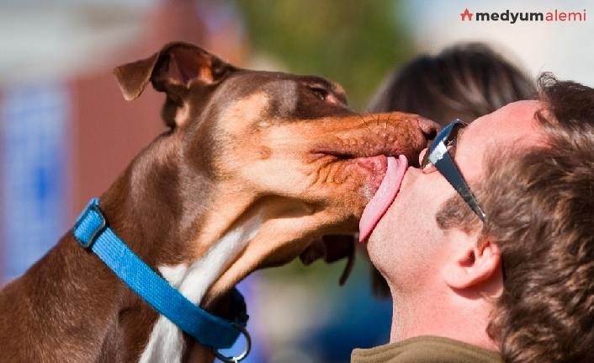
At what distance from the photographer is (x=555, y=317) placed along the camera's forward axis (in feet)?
8.68

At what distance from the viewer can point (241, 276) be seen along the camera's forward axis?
355 cm

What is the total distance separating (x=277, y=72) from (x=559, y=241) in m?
1.66

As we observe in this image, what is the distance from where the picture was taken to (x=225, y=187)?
358cm

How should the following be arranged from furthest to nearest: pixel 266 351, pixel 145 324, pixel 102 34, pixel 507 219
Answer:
pixel 102 34
pixel 266 351
pixel 145 324
pixel 507 219

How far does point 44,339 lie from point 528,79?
2893mm

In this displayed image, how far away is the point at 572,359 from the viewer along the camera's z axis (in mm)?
2672

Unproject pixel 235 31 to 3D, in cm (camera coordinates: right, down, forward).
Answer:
(-87, -210, 1213)

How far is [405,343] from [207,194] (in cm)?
115

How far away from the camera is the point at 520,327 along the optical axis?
2662 mm

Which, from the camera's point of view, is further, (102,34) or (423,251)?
(102,34)

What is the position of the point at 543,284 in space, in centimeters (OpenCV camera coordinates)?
(76, 32, 266)

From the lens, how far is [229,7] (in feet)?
43.8

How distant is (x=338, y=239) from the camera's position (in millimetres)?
4027

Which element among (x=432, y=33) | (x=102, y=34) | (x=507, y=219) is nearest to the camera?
(x=507, y=219)

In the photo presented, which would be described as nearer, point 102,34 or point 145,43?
point 145,43

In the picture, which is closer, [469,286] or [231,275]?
[469,286]

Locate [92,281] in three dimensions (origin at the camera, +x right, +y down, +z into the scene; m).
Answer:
(-0.79, 0.39, 3.36)

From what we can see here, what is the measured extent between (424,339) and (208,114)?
4.98ft

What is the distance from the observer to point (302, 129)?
11.7 ft

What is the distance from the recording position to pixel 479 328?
9.17ft

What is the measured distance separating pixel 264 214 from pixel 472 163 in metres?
1.01

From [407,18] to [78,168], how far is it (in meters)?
5.21
